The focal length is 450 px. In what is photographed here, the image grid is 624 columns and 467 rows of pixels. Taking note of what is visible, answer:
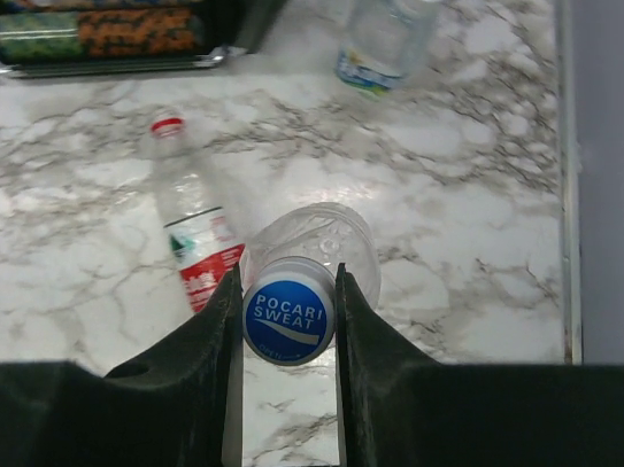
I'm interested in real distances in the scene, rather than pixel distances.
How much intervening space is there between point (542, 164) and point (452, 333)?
0.20 m

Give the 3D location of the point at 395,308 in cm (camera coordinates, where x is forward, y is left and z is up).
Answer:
(45.3, -8.4, -7.4)

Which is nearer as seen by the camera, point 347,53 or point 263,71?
point 347,53

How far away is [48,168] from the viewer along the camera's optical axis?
0.43 m

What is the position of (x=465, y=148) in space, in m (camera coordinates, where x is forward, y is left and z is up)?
(0.459, -0.158, 0.087)

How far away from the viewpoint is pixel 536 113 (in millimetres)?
464

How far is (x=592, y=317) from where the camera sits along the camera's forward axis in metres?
0.48

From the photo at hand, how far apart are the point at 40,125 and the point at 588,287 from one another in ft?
1.91

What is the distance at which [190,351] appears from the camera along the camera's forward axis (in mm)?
81

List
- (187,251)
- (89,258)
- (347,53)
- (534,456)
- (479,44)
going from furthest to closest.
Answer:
1. (479,44)
2. (89,258)
3. (187,251)
4. (347,53)
5. (534,456)

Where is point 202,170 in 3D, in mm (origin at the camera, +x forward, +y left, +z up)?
(403, 98, 57)

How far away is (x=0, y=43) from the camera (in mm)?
385

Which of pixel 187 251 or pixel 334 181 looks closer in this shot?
pixel 187 251

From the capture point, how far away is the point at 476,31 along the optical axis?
0.46 meters

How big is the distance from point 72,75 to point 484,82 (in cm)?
40.4

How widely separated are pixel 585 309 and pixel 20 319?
57.3 centimetres

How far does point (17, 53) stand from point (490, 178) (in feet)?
1.51

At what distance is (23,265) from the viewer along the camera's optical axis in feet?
1.40

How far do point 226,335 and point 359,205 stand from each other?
367 mm

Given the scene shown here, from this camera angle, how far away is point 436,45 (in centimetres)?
45.7

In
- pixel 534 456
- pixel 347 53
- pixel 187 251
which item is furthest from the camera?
pixel 187 251

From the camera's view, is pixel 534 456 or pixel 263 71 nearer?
pixel 534 456

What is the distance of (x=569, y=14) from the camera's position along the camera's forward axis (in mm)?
475
